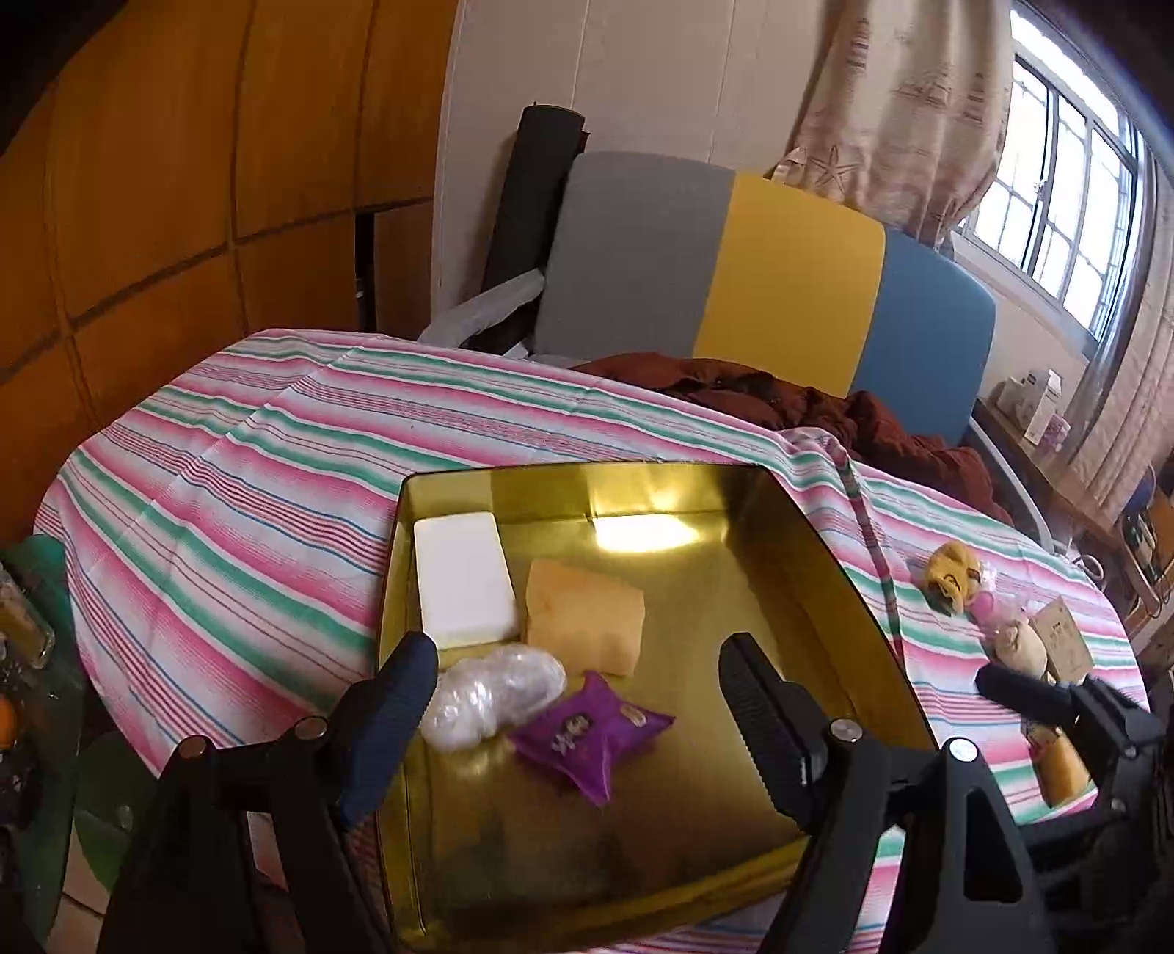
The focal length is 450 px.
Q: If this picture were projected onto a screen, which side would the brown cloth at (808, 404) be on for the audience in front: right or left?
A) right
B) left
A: A
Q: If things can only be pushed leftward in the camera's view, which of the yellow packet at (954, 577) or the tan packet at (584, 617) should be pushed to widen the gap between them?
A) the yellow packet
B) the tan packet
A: B
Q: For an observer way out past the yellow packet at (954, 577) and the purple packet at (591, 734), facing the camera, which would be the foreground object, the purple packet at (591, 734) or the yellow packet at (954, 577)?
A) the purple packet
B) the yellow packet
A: B
